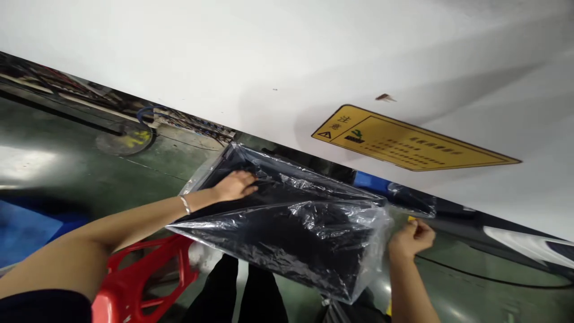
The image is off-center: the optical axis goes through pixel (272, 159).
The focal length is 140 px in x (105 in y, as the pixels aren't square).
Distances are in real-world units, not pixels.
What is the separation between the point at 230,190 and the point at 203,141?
967mm

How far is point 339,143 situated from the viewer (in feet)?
0.57

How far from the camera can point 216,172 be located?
0.44 m

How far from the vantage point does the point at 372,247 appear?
38.9cm

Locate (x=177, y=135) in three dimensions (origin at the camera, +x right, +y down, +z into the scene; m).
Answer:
(-0.783, -0.262, 1.167)

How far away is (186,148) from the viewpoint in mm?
1132

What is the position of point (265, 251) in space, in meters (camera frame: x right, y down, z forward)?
(-0.017, 0.333, 0.386)

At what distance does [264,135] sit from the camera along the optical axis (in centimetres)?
24.0

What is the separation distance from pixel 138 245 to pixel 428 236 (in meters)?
1.44

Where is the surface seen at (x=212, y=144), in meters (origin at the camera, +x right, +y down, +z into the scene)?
(-0.491, -0.157, 1.170)

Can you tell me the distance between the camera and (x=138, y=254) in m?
0.96

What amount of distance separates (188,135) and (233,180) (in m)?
1.04

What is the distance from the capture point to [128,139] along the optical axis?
1081 millimetres

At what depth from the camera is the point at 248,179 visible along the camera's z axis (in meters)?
0.41

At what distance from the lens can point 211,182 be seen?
1.440ft
